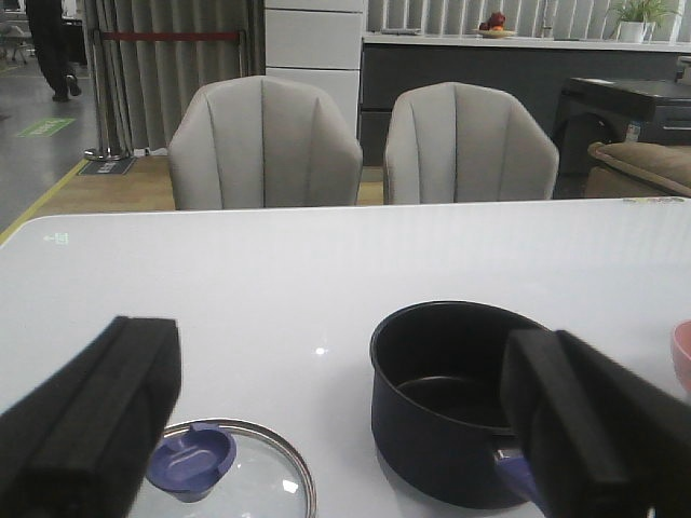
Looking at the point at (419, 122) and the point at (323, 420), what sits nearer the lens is the point at (323, 420).
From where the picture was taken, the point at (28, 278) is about 26.8 inches away.
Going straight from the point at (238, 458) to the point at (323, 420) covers 3.2 inches.
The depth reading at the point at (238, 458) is 16.9 inches.
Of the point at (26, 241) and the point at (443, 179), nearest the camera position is the point at (26, 241).
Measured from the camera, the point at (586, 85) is 84.1 inches away.
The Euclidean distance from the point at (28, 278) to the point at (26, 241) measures 5.0 inches.
